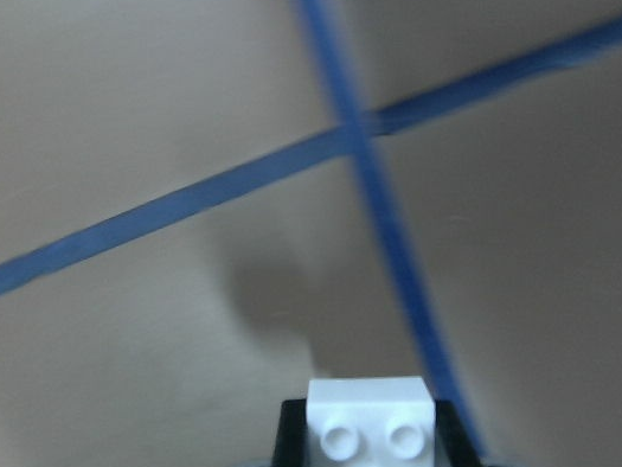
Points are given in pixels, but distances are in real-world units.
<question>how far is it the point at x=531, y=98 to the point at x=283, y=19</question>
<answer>About 0.096 m</answer>
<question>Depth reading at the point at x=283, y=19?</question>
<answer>About 0.201 m</answer>
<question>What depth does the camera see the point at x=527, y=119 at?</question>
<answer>About 0.198 m</answer>
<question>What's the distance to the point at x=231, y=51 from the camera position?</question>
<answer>About 0.203 m</answer>
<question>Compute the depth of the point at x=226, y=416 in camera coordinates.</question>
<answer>About 0.213 m</answer>
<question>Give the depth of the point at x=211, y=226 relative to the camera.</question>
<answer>About 0.208 m</answer>
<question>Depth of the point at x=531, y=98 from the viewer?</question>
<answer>About 0.198 m</answer>
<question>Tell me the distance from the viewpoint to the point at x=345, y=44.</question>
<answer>About 0.200 m</answer>
